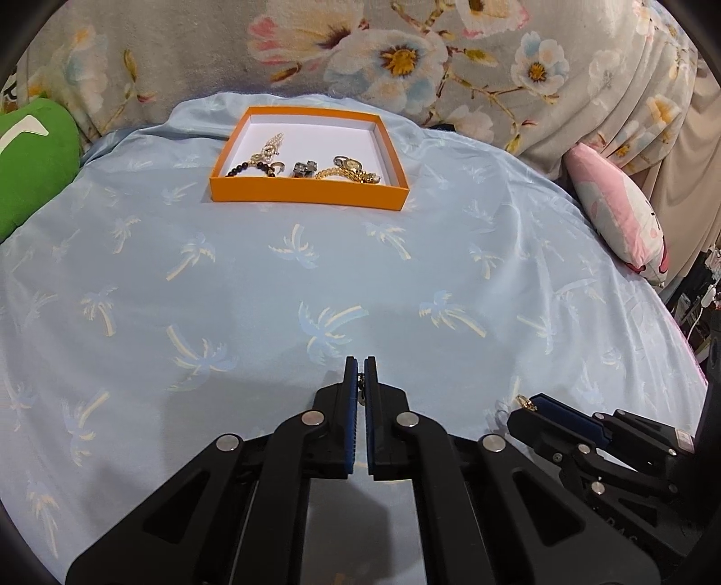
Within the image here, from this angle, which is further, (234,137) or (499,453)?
(234,137)

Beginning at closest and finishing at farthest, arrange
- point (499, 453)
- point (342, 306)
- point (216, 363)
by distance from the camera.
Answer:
point (499, 453) < point (216, 363) < point (342, 306)

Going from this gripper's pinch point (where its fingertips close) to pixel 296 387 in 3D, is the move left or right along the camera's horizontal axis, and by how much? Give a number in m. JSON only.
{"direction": "left", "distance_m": 0.034}

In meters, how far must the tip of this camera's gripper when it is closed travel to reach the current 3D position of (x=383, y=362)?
0.03

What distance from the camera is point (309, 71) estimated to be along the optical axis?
0.35 meters

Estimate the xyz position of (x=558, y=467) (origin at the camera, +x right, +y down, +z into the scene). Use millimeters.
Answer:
(129, 115, 119)

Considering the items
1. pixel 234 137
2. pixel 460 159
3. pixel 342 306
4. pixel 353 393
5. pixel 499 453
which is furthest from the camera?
pixel 460 159

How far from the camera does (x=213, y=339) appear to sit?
0.15 meters

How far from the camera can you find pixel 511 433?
122mm

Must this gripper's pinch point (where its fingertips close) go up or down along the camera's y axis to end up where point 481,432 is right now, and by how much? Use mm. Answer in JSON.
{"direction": "down", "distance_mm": 48}

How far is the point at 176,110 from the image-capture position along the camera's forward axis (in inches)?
11.74

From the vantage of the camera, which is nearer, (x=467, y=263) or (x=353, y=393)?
(x=353, y=393)

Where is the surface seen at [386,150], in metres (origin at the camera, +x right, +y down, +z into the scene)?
(0.035, -0.191, 0.337)

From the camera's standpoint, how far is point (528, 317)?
214 mm

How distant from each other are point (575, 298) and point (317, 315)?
0.30 m

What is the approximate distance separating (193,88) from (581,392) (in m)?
0.66

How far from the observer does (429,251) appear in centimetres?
25.0

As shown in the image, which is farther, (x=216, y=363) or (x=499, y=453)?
(x=216, y=363)

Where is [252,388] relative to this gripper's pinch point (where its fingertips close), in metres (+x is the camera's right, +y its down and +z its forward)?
(-0.057, 0.016, 0.002)

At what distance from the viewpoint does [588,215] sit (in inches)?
19.64

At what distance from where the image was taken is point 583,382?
172 millimetres

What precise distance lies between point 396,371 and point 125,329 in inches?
7.05

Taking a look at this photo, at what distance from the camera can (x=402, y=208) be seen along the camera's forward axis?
29.4 cm

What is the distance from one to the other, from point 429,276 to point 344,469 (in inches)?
7.19

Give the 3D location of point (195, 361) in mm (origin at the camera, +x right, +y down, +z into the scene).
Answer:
(-94, 39, 134)

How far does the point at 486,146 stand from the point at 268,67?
18.72 inches

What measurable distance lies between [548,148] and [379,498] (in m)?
0.74
